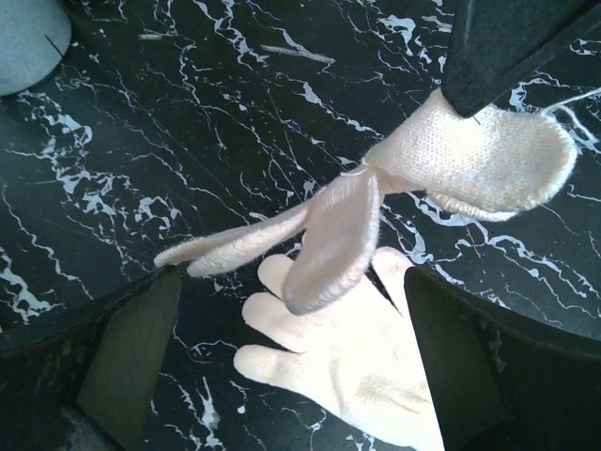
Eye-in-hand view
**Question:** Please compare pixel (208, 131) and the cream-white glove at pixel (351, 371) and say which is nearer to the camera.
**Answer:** the cream-white glove at pixel (351, 371)

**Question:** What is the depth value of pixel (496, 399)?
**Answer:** about 8.2 centimeters

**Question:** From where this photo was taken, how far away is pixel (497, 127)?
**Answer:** about 10.4 centimeters

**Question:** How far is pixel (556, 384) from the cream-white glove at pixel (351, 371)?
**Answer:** about 22.8 centimeters

